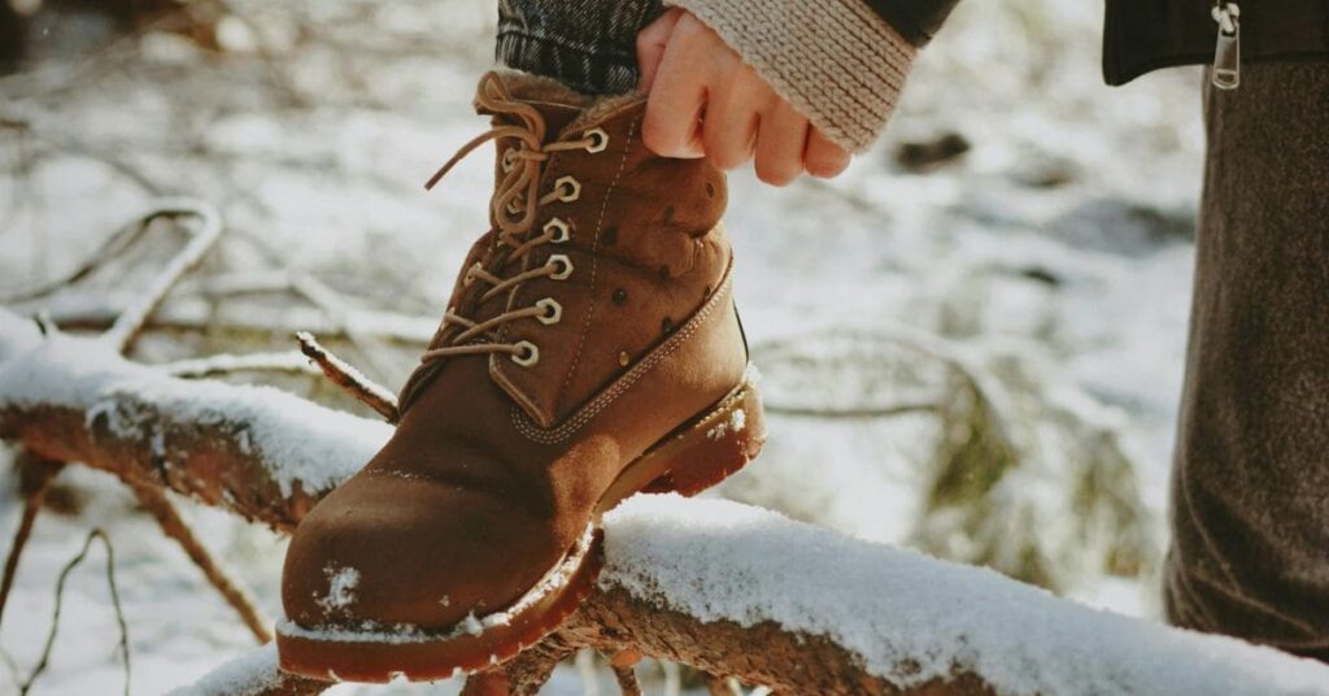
(1) If I drew a straight line from the boot toe cap at x=412, y=555 to the rubber lug sole at x=548, y=610, how long would it be?
Solution: approx. 5.8 cm
(2) What depth would a depth sensor at the camera report for the boot shaft at x=592, y=244?
Solution: approx. 77.5 cm
(3) Tell me how far into the scene the rubber lug sole at x=548, y=610 sits, measured from the camera.
Solution: approx. 70.8 cm
(4) Work out how far the boot toe cap at x=412, y=555 is from the camera's viewpoint.
Solution: approx. 68.7 cm
(5) What is the depth value of point x=530, y=44?
Solution: approx. 77.2 cm
